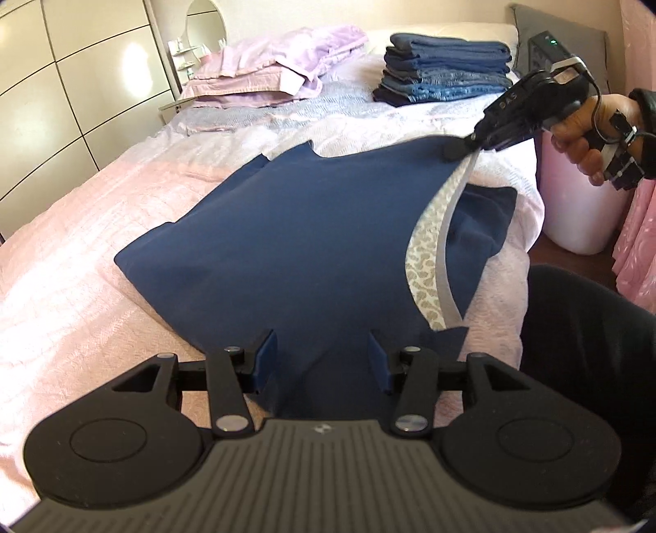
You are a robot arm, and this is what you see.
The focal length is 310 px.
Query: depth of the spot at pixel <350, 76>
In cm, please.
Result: 86.9 cm
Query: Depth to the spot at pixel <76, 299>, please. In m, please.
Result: 0.356 m
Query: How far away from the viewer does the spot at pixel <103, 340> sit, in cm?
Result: 26.8 cm
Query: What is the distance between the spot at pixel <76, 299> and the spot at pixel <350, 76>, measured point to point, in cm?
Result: 96.3 cm
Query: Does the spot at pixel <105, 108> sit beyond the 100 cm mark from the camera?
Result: Yes
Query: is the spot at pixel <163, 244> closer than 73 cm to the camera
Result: Yes
